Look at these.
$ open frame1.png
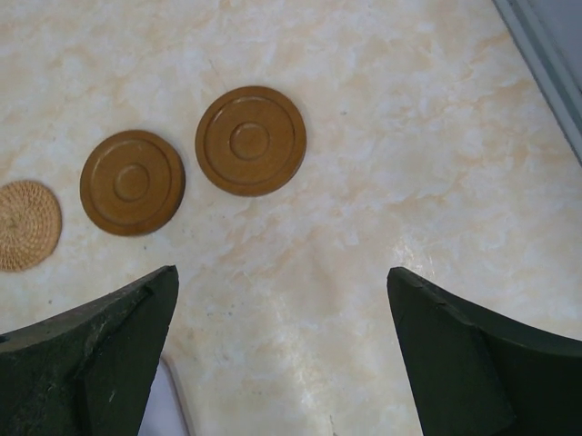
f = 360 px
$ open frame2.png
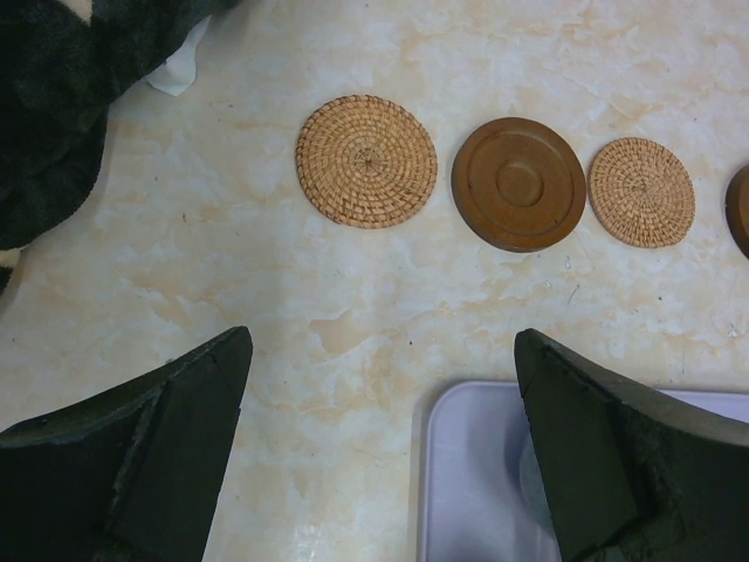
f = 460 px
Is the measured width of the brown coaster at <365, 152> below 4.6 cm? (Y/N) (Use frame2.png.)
N

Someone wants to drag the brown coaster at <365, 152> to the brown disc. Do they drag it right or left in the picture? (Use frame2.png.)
right

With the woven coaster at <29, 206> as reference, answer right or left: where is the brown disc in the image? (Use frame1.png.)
right

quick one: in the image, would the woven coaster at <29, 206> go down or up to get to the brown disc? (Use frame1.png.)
up

